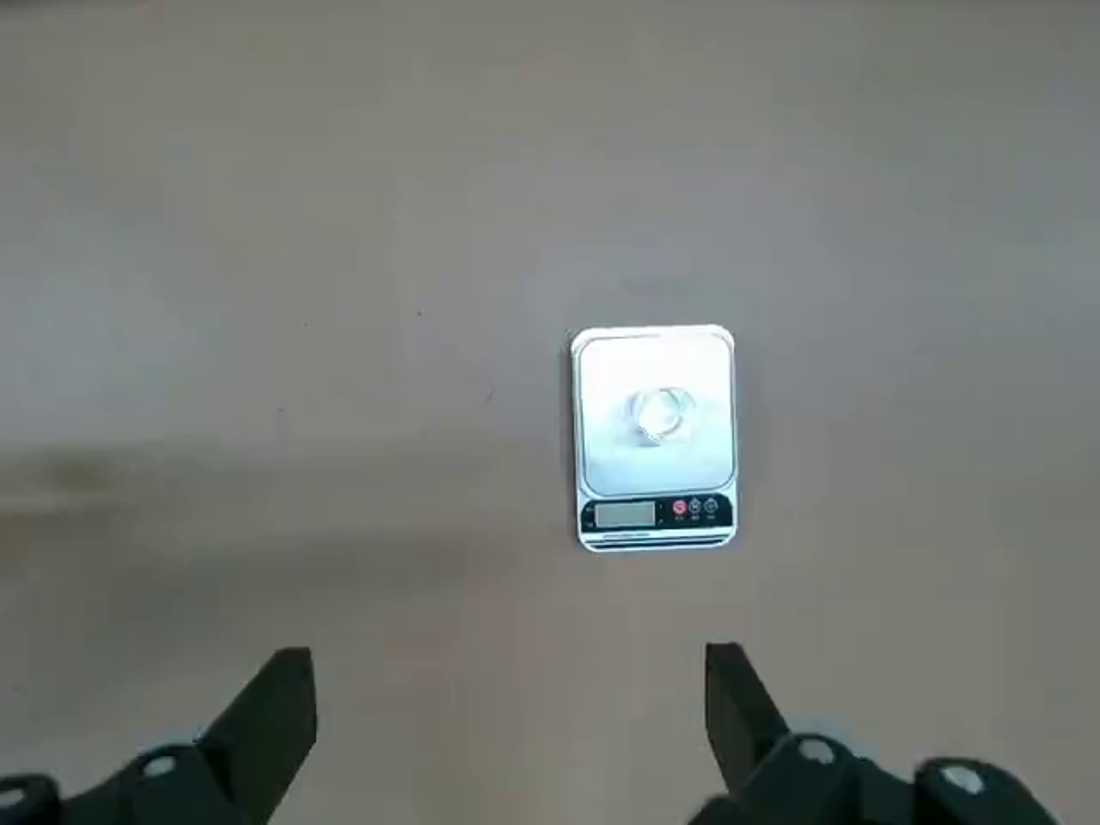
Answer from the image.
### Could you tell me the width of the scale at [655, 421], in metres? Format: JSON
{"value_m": 0.143}

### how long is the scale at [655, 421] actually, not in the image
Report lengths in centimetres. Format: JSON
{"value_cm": 20.3}

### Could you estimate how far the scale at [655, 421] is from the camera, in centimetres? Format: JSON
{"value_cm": 59.1}

